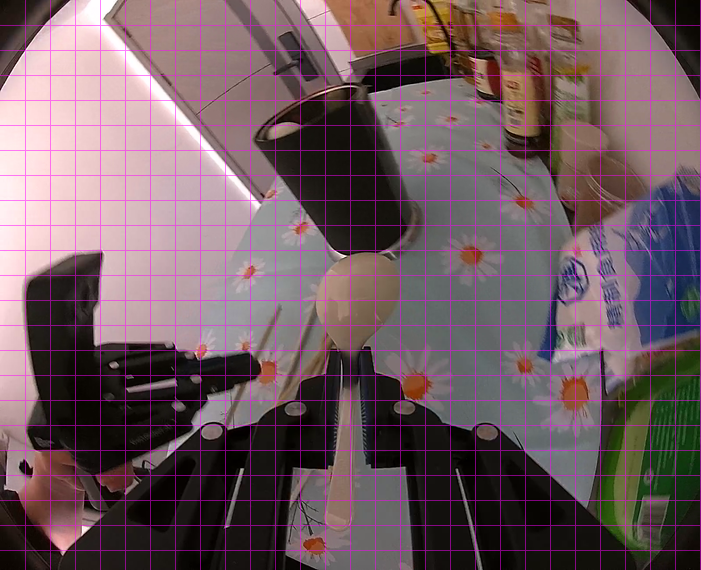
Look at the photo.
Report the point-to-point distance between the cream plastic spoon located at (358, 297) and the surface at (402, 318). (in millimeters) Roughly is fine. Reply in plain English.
Straight line: 128 mm.
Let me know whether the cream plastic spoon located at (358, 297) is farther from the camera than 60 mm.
Yes.
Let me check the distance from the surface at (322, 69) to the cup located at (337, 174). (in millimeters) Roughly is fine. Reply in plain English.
Roughly 1145 mm.
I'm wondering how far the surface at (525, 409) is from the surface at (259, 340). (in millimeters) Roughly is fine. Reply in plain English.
approx 278 mm
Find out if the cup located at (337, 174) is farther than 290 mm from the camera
No.
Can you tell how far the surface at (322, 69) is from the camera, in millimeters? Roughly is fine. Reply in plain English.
Its depth is about 900 mm.
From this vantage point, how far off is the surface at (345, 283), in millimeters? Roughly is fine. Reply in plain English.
It's about 127 mm away.
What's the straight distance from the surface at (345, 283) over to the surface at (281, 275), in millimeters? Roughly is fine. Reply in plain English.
The distance is about 230 mm.
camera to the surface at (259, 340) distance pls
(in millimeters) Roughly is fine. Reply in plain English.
Around 299 mm.
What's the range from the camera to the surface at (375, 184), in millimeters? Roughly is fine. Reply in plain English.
It's roughly 218 mm from the lens.
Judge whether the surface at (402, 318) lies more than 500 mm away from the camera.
No.
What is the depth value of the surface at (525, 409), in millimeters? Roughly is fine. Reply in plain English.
157 mm or so.
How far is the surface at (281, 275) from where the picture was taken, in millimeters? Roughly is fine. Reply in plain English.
It's about 340 mm away.
